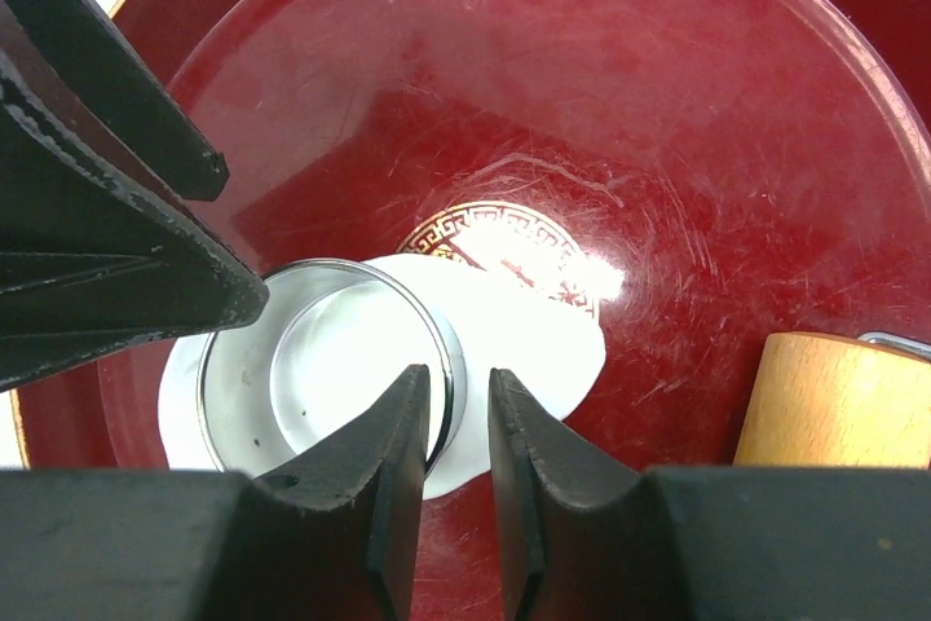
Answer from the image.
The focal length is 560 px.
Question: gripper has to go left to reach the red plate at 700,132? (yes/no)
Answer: No.

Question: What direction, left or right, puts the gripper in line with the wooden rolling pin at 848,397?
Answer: right

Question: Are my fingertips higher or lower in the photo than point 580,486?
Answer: Higher.

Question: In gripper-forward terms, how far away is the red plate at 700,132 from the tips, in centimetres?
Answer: 7.4

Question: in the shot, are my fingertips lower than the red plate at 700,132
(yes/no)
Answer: Yes.

